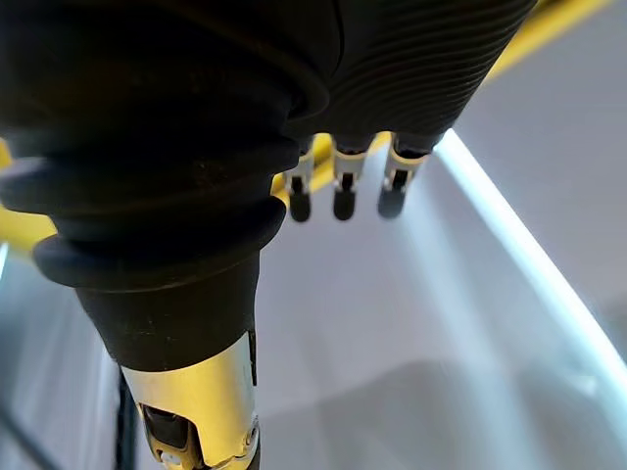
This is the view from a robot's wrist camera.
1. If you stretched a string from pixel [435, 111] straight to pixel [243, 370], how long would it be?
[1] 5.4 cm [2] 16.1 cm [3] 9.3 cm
[3] 9.3 cm
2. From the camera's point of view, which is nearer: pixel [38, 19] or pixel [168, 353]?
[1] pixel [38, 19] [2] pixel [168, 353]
[1] pixel [38, 19]
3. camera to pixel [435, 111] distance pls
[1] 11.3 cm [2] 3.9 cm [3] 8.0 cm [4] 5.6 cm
[3] 8.0 cm
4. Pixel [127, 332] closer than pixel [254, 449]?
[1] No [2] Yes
[2] Yes
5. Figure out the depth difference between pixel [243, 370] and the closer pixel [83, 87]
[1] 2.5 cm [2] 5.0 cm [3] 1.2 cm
[2] 5.0 cm
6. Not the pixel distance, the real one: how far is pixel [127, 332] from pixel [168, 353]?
1.1 cm
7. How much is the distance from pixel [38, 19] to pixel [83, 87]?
0.9 cm
